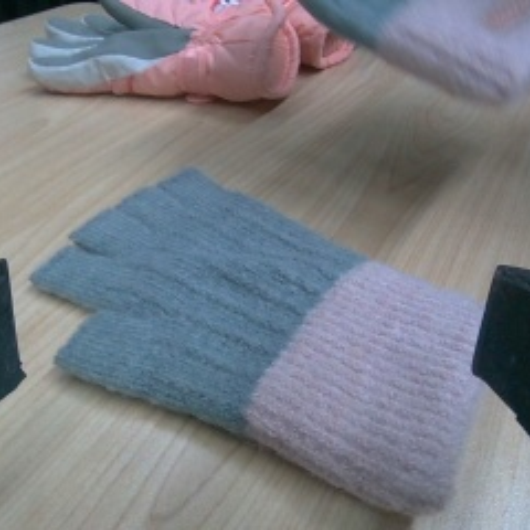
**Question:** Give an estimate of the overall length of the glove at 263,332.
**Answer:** approximately 15.4 cm

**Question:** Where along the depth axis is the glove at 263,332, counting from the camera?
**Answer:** approximately 15.4 cm

